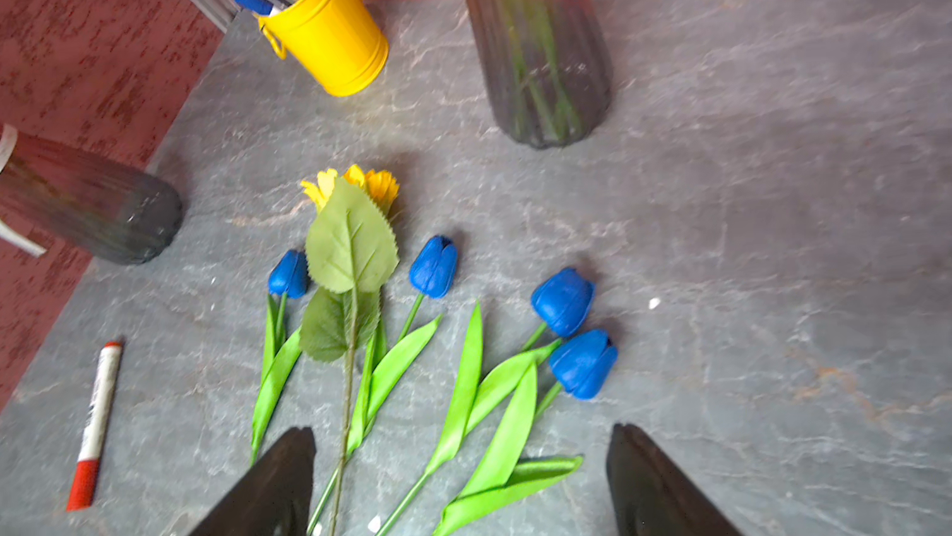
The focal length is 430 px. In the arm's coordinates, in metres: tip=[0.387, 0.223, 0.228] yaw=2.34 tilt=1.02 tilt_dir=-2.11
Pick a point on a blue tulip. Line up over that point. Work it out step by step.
Blue tulip: at (583, 363)
Spot straight below the gripper: (586, 461)
Error right in the image ≈ 0.008 m
Error up in the image ≈ 0.049 m
Image right, in the arm's axes = (cos(yaw), sin(yaw)) = (cos(2.34), sin(2.34)) = (-0.696, 0.718)
Image up, in the arm's axes = (-sin(yaw), cos(yaw)) = (-0.718, -0.696)
Move = error right × image right + error up × image up = 0.008 × (-0.696, 0.718) + 0.049 × (-0.718, -0.696) = (-0.041, -0.028) m
Target = tip + move = (0.387, 0.223) + (-0.041, -0.028) = (0.346, 0.195) m
Distance to move = √((-0.041)² + (-0.028)²) = 0.050 m
Already lined up (within 0.02 m)? 0.050 ≥ 0.02, so no
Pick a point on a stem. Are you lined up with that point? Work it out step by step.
Stem: at (427, 476)
Spot straight below the gripper: (586, 461)
Error right in the image ≈ -0.105 m
Error up in the image ≈ -0.009 m
Image right, in the arm's axes = (cos(yaw), sin(yaw)) = (cos(2.34), sin(2.34)) = (-0.696, 0.718)
Image up, in the arm's axes = (-sin(yaw), cos(yaw)) = (-0.718, -0.696)
Move = error right × image right + error up × image up = -0.105 × (-0.696, 0.718) + (-0.009) × (-0.718, -0.696) = (0.080, -0.069) m
Target = tip + move = (0.387, 0.223) + (0.080, -0.069) = (0.467, 0.154) m
Distance to move = √(0.080² + (-0.069)²) = 0.106 m
Lined up (within 0.02 m)? 0.106 ≥ 0.02, so no
